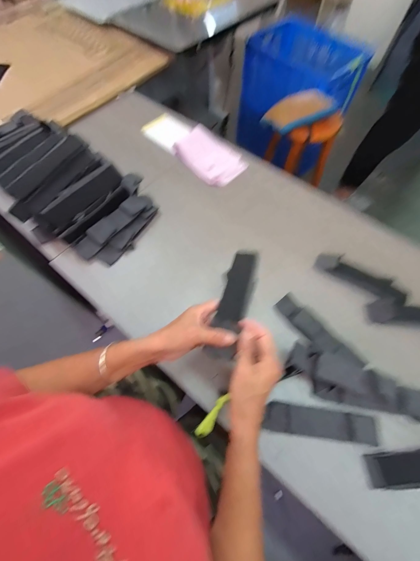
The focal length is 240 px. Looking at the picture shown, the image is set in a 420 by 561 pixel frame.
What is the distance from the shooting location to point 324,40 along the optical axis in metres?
1.95

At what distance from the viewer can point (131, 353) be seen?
34.6 cm

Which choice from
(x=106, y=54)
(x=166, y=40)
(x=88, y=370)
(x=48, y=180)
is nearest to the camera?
(x=88, y=370)

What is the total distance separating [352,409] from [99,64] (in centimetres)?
139.2

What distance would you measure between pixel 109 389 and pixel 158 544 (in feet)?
1.13

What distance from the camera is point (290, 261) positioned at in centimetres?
61.5

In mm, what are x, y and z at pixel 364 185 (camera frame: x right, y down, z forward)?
(983, -601, 1544)

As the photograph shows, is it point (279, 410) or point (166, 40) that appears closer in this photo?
point (279, 410)

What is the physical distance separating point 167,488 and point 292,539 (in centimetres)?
81.2

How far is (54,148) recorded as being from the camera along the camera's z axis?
1.839 ft

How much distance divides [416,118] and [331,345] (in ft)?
4.35

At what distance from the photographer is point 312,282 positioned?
1.910 feet

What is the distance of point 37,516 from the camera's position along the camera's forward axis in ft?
0.58

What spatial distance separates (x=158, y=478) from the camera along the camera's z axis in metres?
0.28

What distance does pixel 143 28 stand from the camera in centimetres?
111.0

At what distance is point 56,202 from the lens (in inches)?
21.09

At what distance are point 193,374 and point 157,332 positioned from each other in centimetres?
15.8

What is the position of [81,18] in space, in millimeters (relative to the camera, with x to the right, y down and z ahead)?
(-553, -1126, 1061)

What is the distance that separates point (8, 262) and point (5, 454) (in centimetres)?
58.0

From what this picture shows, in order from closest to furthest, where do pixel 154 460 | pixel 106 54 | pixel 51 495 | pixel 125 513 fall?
pixel 51 495 → pixel 125 513 → pixel 154 460 → pixel 106 54

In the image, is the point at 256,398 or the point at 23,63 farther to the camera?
the point at 23,63

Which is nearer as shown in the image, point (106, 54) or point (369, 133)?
point (106, 54)

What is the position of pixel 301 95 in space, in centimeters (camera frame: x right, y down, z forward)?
(40.7, -81.7, 108.0)
